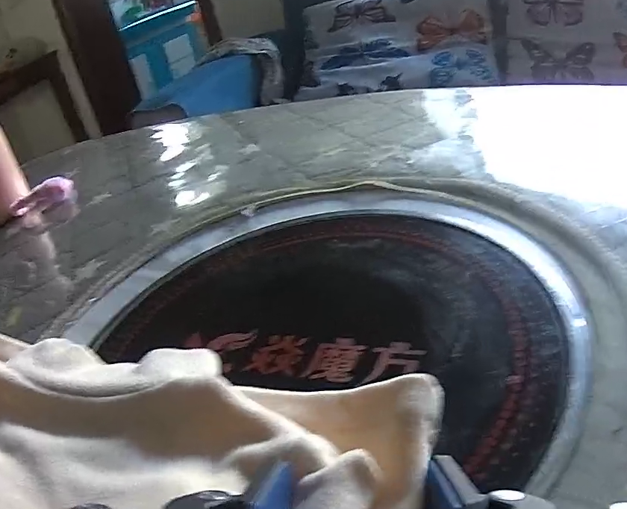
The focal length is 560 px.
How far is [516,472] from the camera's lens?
0.512ft

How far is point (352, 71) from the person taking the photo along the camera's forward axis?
157.5cm

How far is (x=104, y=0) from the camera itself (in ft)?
8.21

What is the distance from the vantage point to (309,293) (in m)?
0.27

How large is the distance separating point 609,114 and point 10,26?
302.9 cm

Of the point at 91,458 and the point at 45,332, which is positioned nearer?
the point at 91,458

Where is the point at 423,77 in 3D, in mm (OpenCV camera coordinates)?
(297, -502, 1484)

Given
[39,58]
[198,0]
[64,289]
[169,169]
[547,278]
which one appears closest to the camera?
[547,278]

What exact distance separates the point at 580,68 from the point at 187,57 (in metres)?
2.80

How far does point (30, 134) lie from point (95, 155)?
264.5cm

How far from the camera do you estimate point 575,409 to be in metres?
0.17

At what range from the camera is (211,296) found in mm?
289

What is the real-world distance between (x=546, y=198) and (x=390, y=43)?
1.45m

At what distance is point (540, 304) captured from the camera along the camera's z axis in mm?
220

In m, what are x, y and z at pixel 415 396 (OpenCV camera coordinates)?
(0.031, 0.044, 0.166)

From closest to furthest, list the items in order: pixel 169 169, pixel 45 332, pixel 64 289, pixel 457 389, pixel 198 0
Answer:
pixel 457 389 < pixel 45 332 < pixel 64 289 < pixel 169 169 < pixel 198 0

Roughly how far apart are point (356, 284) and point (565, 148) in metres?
0.18

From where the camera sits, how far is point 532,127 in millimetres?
372

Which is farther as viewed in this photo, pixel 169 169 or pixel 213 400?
pixel 169 169

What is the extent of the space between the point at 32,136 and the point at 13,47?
535mm

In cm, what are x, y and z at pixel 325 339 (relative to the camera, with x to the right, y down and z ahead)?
(0.5, 3.7, 23.7)

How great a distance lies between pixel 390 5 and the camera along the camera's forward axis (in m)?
1.60

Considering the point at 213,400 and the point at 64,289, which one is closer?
the point at 213,400
